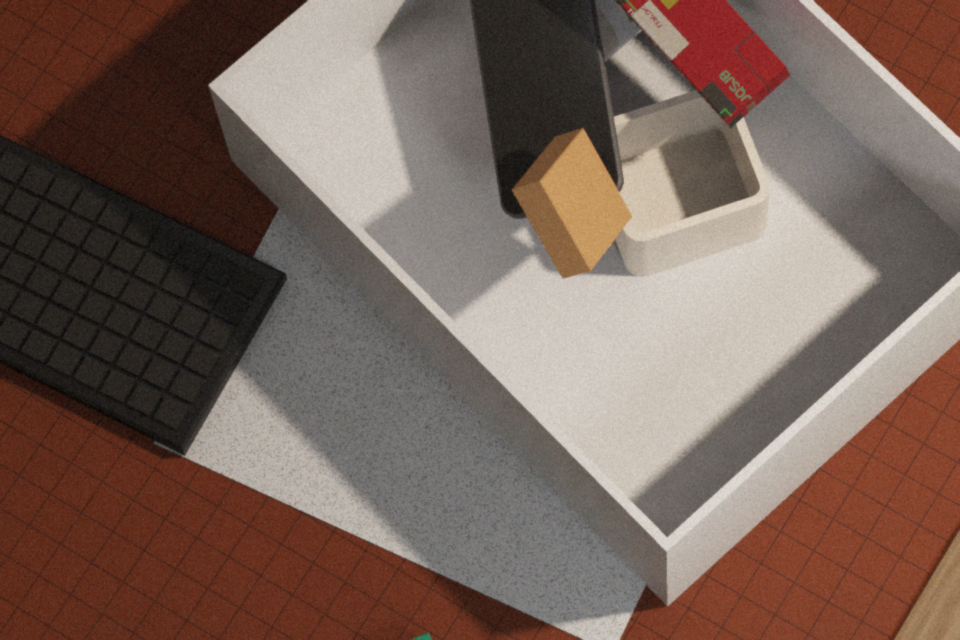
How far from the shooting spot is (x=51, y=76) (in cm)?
229.3

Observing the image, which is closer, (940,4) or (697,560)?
(697,560)

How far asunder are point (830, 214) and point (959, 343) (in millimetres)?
115

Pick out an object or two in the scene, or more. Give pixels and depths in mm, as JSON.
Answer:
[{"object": "bin", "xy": [687, 184], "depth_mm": 2239}]

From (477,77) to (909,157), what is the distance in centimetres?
28.2

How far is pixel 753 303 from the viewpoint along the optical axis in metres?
2.213

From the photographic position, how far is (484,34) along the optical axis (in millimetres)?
2206

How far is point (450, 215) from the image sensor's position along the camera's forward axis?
2244 mm

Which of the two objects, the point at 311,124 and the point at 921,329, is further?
the point at 311,124

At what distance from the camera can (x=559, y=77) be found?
2.186 m

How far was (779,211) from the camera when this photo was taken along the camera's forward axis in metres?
2.233

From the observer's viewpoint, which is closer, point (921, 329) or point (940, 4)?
point (921, 329)

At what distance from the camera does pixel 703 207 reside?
223.3cm

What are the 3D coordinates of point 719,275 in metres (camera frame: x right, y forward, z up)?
(0.148, 2.221, 0.028)

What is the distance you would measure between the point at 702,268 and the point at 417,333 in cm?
18.6

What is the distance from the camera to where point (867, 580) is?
2.153 meters

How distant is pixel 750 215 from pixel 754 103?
71 millimetres

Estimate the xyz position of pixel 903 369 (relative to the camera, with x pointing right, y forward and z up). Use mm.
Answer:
(254, 2147, -30)
